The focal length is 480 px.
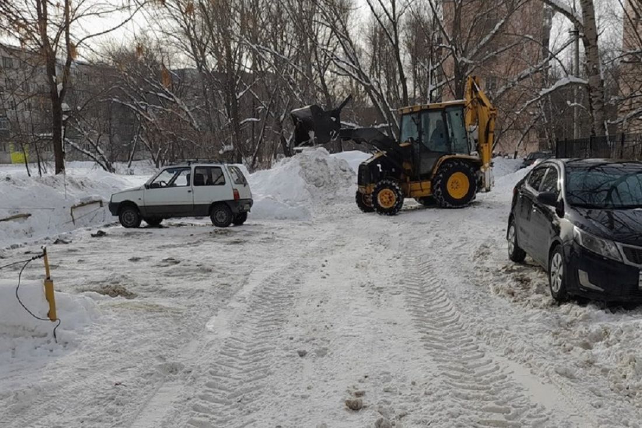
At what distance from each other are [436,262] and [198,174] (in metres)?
8.00

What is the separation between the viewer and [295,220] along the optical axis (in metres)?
15.3

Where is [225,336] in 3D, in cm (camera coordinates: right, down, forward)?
(-104, 134, 521)

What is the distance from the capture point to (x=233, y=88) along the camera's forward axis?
1209 inches

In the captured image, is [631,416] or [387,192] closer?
[631,416]

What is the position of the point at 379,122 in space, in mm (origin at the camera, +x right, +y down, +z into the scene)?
(6246, -9856, 51219)

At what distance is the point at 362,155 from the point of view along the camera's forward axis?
29.1 m

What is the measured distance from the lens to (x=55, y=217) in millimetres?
14477

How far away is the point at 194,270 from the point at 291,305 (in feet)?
9.03

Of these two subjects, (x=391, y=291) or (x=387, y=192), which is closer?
(x=391, y=291)

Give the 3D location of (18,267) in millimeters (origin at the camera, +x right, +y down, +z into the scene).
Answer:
(-5680, 997, 8938)

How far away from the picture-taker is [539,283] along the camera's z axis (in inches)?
261

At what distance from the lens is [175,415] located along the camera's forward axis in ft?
11.9

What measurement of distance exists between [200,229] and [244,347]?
9.19 meters

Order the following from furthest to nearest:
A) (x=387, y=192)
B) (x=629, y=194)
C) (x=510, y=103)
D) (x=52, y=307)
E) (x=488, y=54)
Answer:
(x=510, y=103), (x=488, y=54), (x=387, y=192), (x=629, y=194), (x=52, y=307)

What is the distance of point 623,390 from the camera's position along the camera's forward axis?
3.76 metres

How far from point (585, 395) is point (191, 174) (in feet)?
39.1

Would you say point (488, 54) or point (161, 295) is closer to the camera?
point (161, 295)

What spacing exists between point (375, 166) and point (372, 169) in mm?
125

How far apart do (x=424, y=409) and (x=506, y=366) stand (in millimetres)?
1119

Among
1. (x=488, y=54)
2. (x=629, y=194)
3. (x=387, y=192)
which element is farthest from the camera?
(x=488, y=54)

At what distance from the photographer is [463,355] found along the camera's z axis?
4570 mm

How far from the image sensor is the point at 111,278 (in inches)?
299
